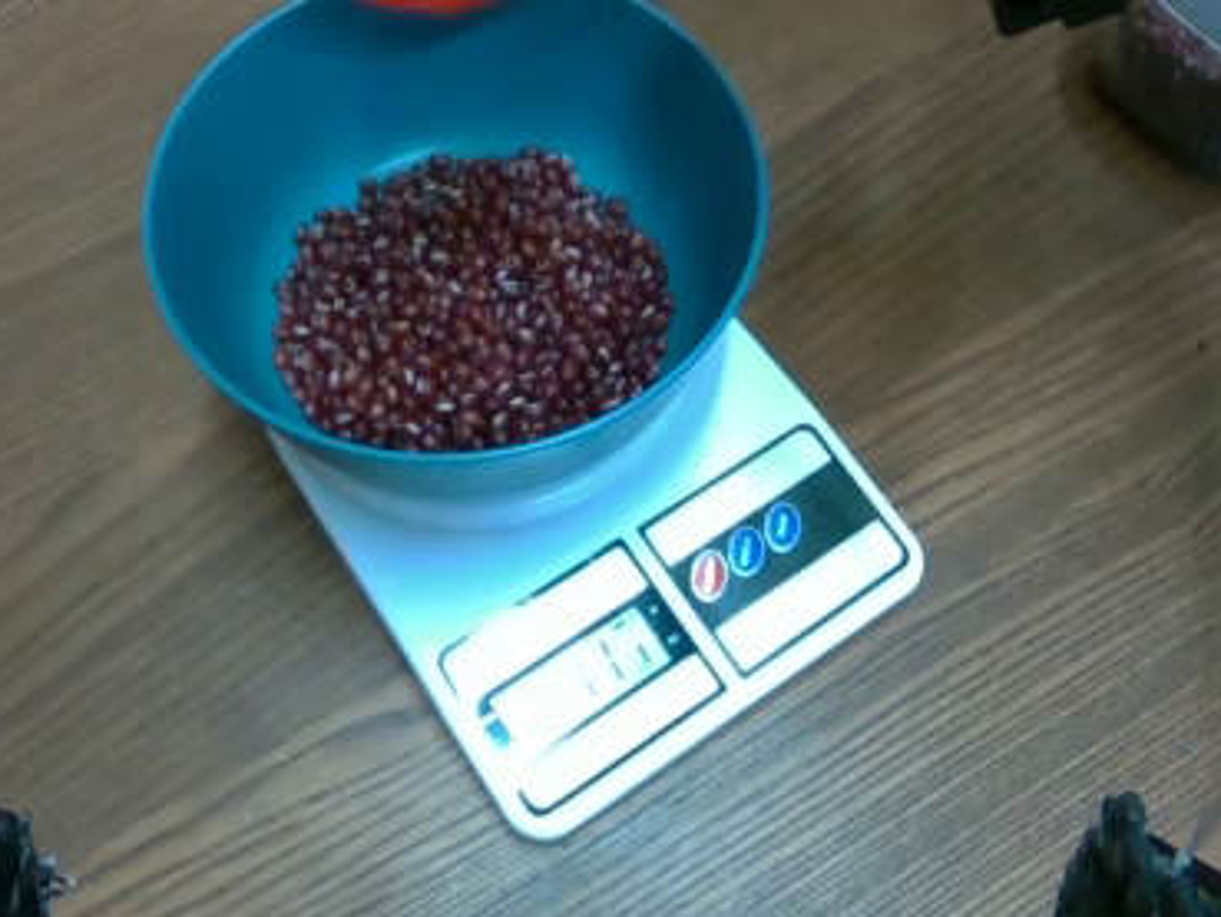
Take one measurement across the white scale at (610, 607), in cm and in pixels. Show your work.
Actual span ≈ 15.1 cm
Edge pixels: (406, 647), (804, 398)
Span in pixels = sqrt((804 - 406)^2 + (647 - 398)^2) = 469 px
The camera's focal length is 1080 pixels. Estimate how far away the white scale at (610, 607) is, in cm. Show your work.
Distance from the camera = focal length * actual span / span in pixels = 1080 * 15.1 / 469 = 34.8 cm
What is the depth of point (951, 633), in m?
0.34
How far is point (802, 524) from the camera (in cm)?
33.8
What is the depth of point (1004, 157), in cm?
42.2
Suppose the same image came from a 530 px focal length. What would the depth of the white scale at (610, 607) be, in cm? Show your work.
Distance from the camera = focal length * actual span / span in pixels = 530 * 15.1 / 469 = 17.1 cm
